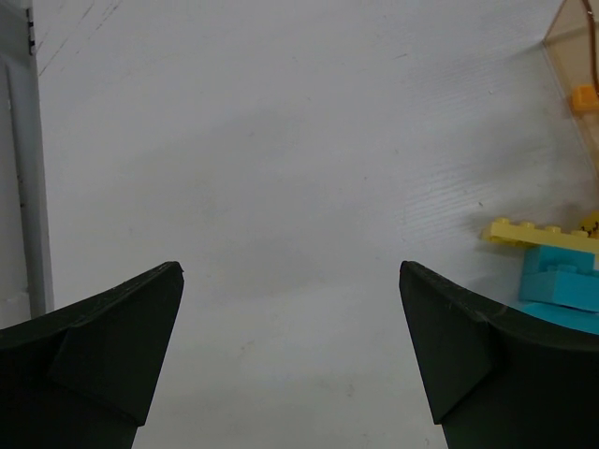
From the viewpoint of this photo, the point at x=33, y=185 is 19.7 inches away.
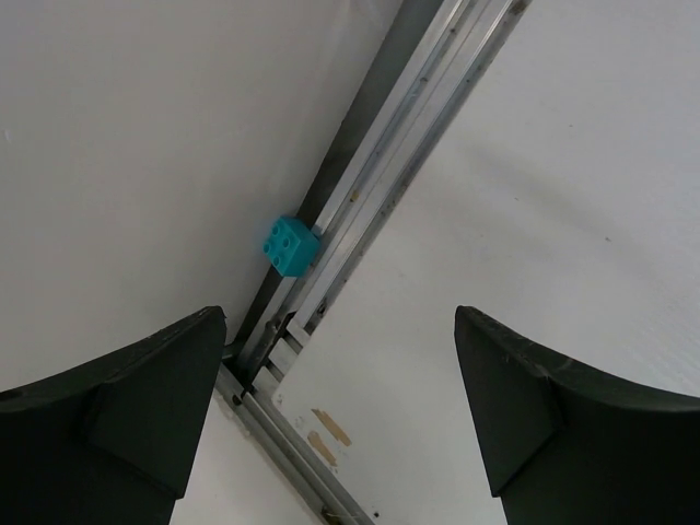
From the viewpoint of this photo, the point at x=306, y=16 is 8.7 inches away.
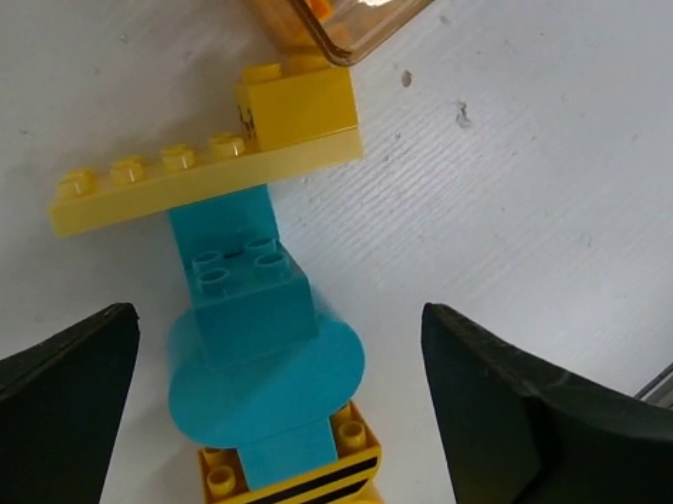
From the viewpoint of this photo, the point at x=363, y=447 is 7.7 inches away.
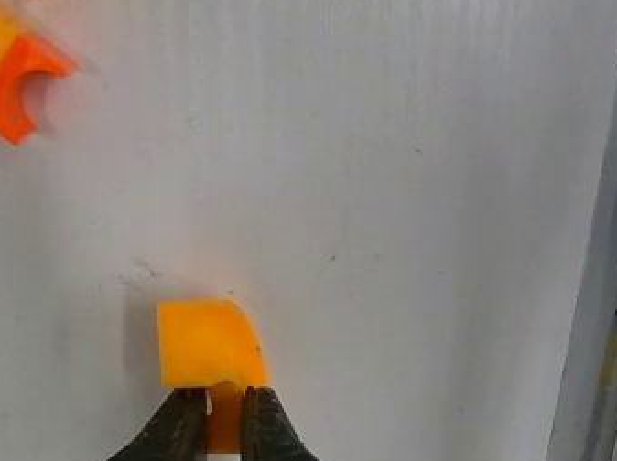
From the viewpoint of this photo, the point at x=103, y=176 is 5.5 inches away.
